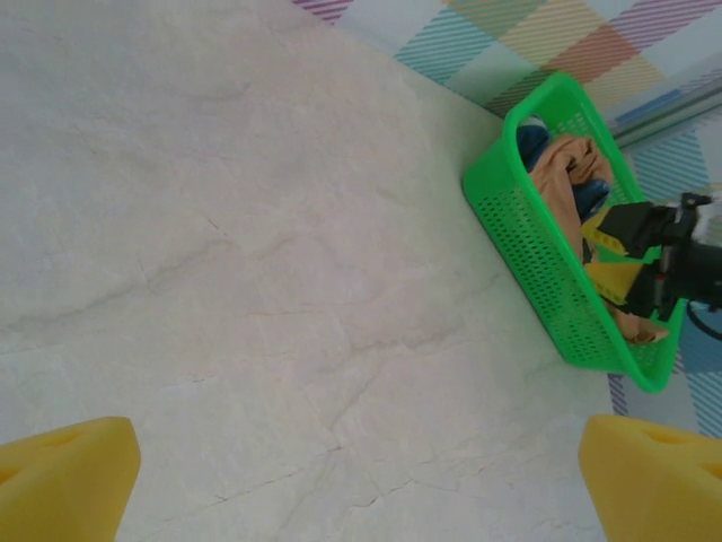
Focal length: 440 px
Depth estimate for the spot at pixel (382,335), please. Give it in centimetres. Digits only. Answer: 40.6
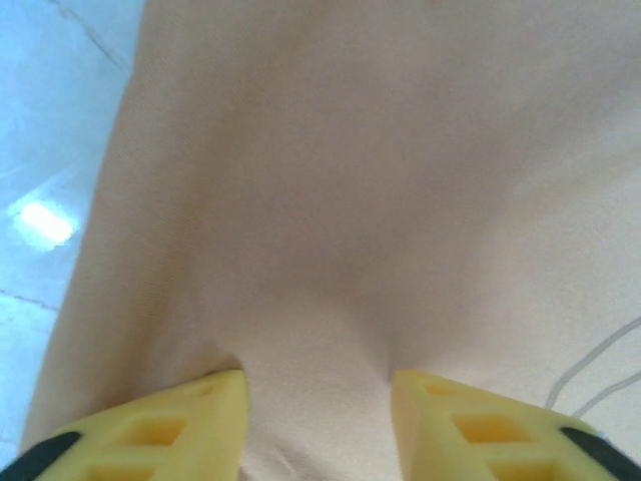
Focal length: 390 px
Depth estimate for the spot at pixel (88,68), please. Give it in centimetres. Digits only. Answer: 6.6
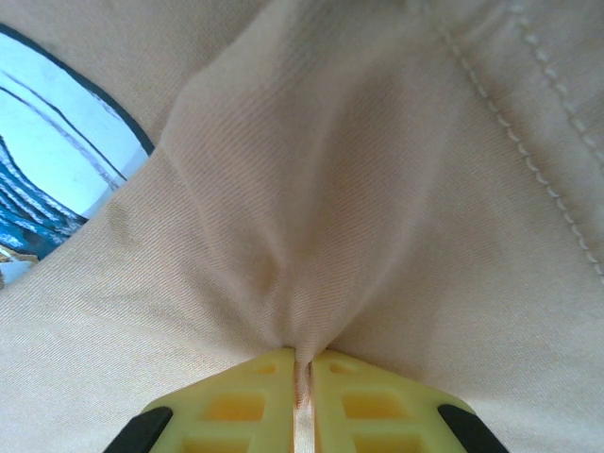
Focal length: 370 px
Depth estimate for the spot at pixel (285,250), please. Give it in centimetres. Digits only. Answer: 7.3
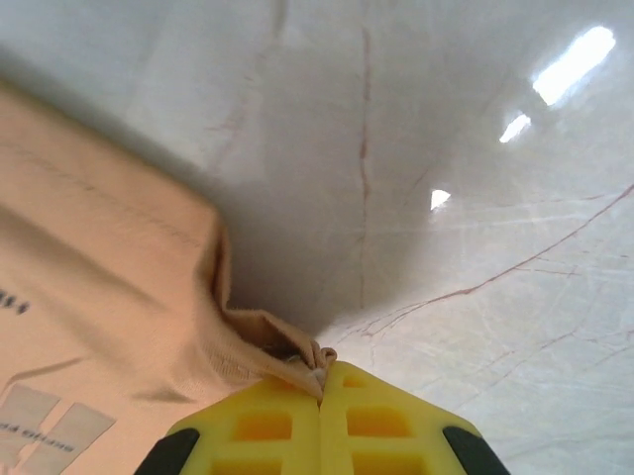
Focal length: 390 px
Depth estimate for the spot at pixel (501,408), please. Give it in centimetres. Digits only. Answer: 11.4
